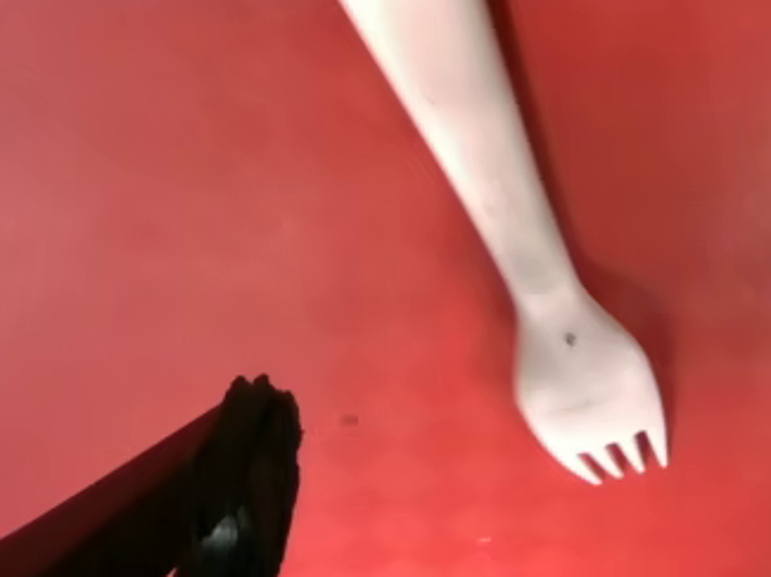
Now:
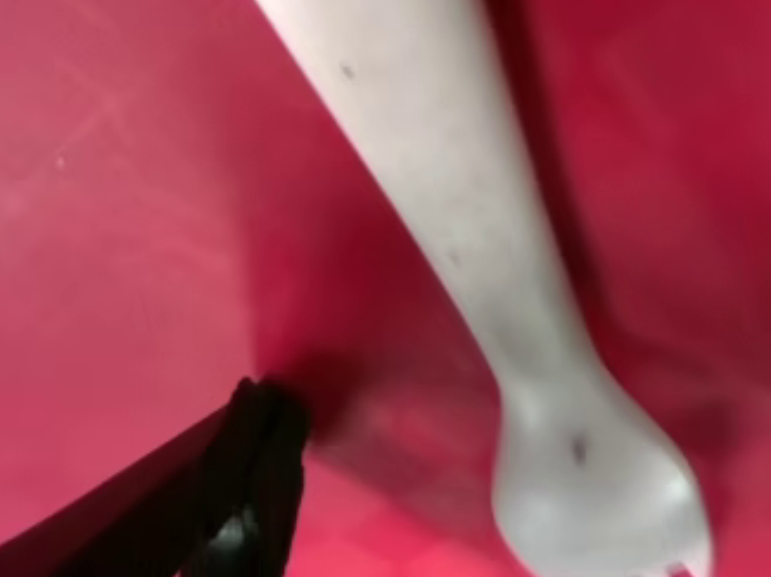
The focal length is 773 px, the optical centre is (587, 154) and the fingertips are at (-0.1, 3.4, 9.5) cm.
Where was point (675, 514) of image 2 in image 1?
[637, 393]
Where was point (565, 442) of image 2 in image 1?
[562, 336]
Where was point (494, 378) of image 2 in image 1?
[510, 292]
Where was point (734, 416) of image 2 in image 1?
[672, 323]
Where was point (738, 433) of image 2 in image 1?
[676, 336]
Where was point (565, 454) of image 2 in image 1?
[563, 345]
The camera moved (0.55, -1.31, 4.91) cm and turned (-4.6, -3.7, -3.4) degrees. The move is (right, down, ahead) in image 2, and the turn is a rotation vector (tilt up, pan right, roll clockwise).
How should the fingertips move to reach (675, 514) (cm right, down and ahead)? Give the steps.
In image 1: (637, 393)
Lens distortion: small
With the camera's turn undone = (637, 393) rotated by (4.6, 3.7, 3.4) degrees = (674, 332)
Parallax in y = 332 - 514 = -182 px
Pixels from centre = 332 - 154 = 178 px
Depth = (focal length · move down - pixels from centre · move ahead) / parallax = (773 · (-1.31) - 178 · 4.91) / (-182) = (-1012.63 - 873.98) / (-182) = -1886.61 / (-182) = 10.4 cm
Right of the camera = (x - centre x) · depth / focal length = (675 - 587) · 10.4 / 773 = 1.2 cm
Down from the camera = (y - centre y) · depth / focal length = (514 - 154) · 10.4 / 773 = 4.8 cm
Offset = (right, down, depth) - fingertips = (1.2, 4.8, 10.4) - (-0.1, 3.4, 9.5) = (1.3, 1.4, 0.9) cm
Would the fingertips close on that exact spot? maybe
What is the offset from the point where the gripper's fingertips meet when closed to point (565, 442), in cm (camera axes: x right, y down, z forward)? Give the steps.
In image 1: (562, 336)
Lens distortion: small
With the camera's turn undone = (562, 336) rotated by (4.6, 3.7, 3.4) degrees = (603, 271)
Parallax in y = 271 - 442 = -171 px
Pixels from centre = 271 - 154 = 117 px
Depth = (focal length · move down - pixels from centre · move ahead) / parallax = (773 · (-1.31) - 117 · 4.91) / (-171) = (-1012.63 - 574.47) / (-171) = -1587.1 / (-171) = 9.3 cm
Right of the camera = (x - centre x) · depth / focal length = (565 - 587) · 9.3 / 773 = -0.3 cm
Down from the camera = (y - centre y) · depth / focal length = (442 - 154) · 9.3 / 773 = 3.5 cm
Offset = (right, down, depth) - fingertips = (-0.3, 3.5, 9.3) - (-0.1, 3.4, 9.5) = (-0.2, 0.1, -0.2) cm
Would the fingertips close on that exact spot? yes
